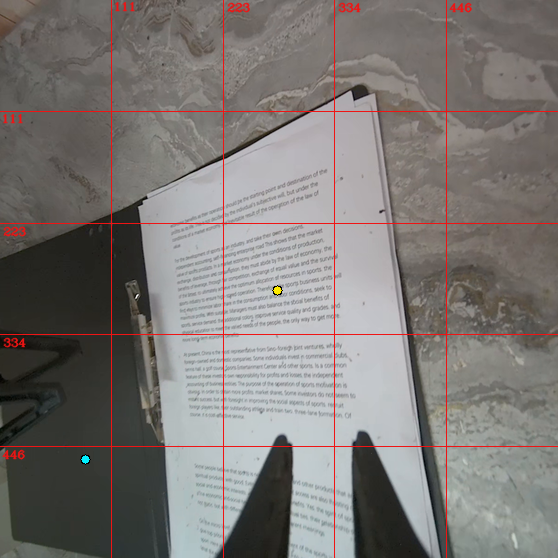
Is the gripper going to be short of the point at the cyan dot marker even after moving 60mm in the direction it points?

yes

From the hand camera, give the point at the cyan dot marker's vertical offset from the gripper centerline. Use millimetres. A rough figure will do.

down: 220mm

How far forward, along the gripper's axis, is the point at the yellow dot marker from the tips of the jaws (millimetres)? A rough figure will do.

122mm

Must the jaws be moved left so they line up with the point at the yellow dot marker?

yes

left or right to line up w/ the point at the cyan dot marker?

left

